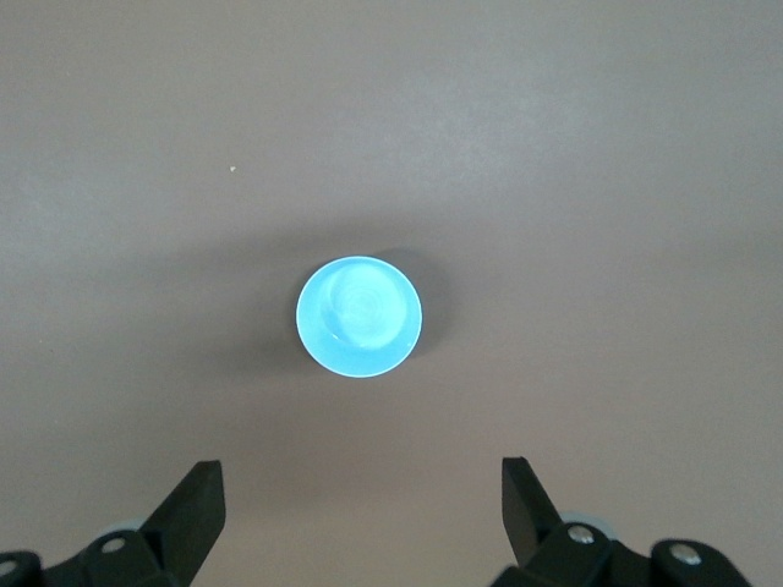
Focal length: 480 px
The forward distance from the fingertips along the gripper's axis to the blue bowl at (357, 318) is 34 cm.
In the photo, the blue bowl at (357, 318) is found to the left of the gripper.
